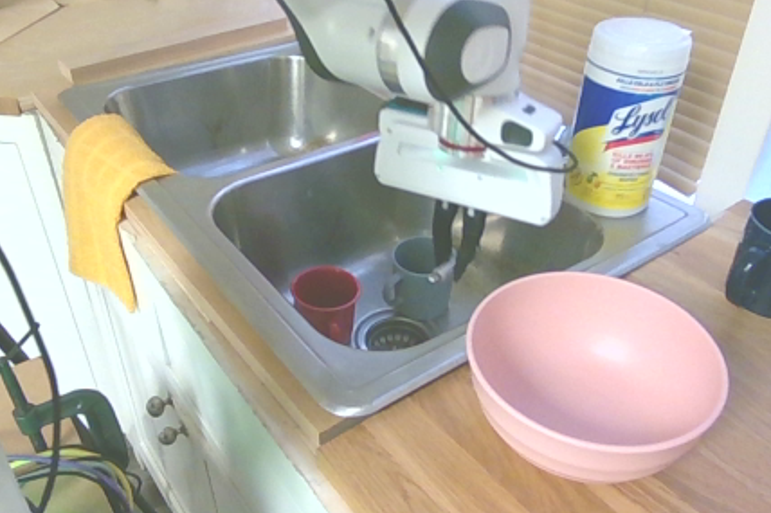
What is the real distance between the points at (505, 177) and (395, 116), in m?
0.134
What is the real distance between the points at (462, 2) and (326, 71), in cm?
14.4
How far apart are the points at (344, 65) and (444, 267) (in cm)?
26.8
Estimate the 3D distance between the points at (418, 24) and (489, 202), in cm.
22.2
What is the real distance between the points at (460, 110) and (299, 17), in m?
0.169
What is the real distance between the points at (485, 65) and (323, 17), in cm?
14.3
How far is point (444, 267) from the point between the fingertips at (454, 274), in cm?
1.9
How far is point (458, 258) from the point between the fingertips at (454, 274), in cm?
3.1
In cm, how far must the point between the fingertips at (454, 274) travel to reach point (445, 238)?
5.0
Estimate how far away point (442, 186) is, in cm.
73.3
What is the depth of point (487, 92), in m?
0.647
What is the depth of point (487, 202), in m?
0.714
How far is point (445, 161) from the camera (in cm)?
72.2
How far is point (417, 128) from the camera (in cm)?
72.0
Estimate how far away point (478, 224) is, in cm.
73.8
